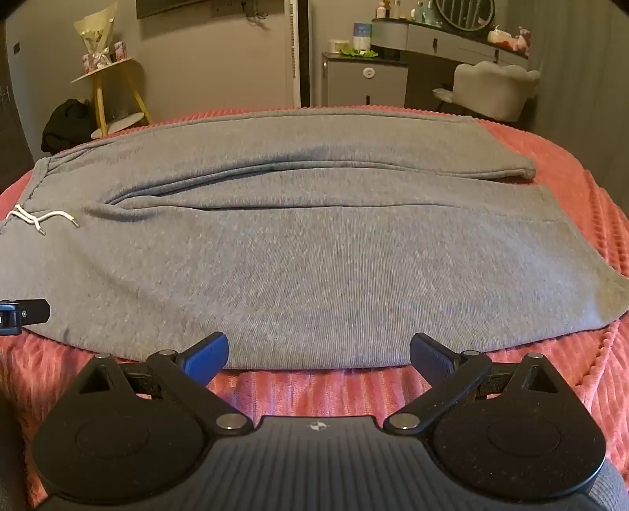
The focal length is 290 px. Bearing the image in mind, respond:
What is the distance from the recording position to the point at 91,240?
27.6cm

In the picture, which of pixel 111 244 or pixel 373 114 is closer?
pixel 111 244

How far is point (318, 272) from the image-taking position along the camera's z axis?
0.24 meters

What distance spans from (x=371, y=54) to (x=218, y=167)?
1369mm

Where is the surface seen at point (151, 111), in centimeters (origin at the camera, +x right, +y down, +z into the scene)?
(-112.7, -106.1, 160.3)

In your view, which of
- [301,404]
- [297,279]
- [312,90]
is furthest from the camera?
[312,90]

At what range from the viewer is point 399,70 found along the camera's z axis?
3.874 ft

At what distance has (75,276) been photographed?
23.0 cm

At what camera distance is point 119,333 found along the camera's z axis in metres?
0.19

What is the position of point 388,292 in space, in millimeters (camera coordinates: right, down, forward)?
(56, 20, 227)

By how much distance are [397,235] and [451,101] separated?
54.01 inches

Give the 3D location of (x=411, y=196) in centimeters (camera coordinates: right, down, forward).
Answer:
(10.9, -8.1, 32.3)

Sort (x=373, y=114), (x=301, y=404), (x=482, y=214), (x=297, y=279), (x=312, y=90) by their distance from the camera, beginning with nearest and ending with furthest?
(x=301, y=404)
(x=297, y=279)
(x=482, y=214)
(x=373, y=114)
(x=312, y=90)

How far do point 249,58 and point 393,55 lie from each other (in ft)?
2.87

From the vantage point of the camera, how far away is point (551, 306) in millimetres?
201

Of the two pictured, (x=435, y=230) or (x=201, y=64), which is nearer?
(x=435, y=230)

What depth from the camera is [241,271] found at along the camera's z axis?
9.78 inches

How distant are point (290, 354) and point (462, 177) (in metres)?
0.34

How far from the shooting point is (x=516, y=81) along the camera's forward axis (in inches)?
36.72

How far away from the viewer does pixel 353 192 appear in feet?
1.08

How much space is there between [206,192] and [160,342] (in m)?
0.21

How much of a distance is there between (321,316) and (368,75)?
1.40 meters

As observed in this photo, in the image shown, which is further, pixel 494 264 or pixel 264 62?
pixel 264 62
